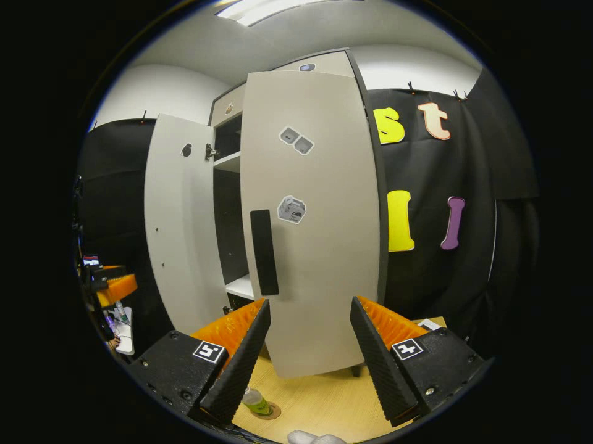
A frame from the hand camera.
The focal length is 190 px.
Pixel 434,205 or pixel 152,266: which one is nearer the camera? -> Pixel 152,266
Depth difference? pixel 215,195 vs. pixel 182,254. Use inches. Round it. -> About 5 inches
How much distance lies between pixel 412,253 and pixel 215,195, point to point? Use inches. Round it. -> About 33 inches
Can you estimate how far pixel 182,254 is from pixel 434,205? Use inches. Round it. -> About 38 inches
